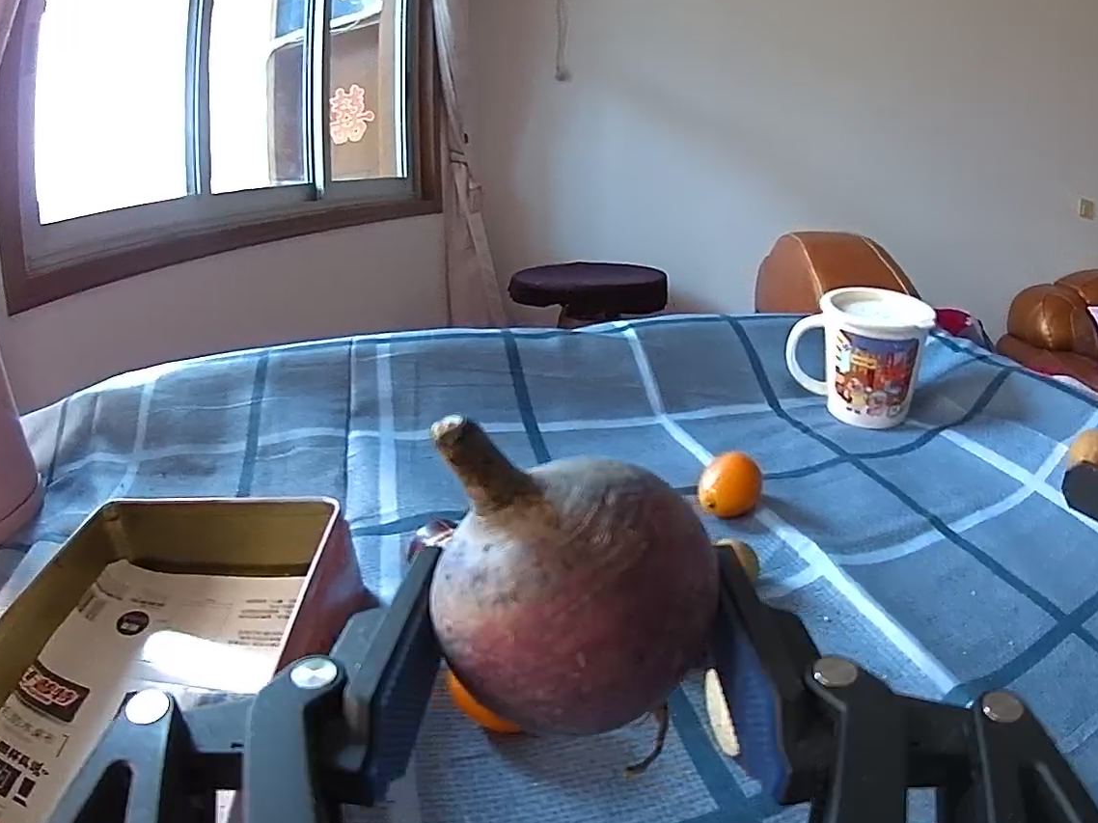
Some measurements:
Query: the large purple-red stemmed fruit, width
Give it in cm. Round it.
Result: My estimate is 5 cm.
Query: Let me know the depth of the large purple-red stemmed fruit. Give it in cm. Round it.
Result: Maybe 8 cm.
